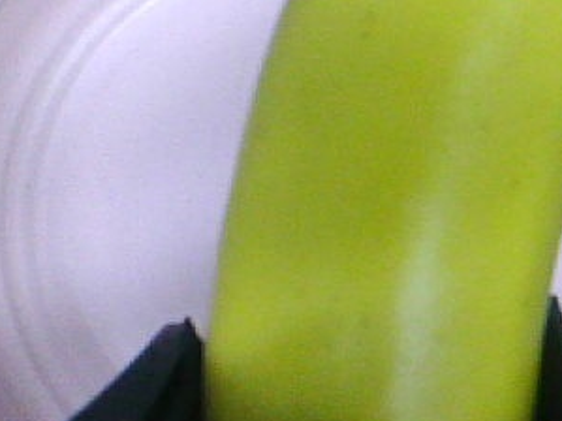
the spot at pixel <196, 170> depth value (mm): 266
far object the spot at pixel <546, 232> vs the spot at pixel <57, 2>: spot at pixel <57, 2>
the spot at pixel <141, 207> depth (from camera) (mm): 264
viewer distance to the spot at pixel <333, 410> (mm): 95
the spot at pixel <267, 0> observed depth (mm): 271
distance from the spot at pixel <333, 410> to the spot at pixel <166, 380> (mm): 20
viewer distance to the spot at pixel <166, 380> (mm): 103
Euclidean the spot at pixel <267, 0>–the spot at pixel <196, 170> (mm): 54
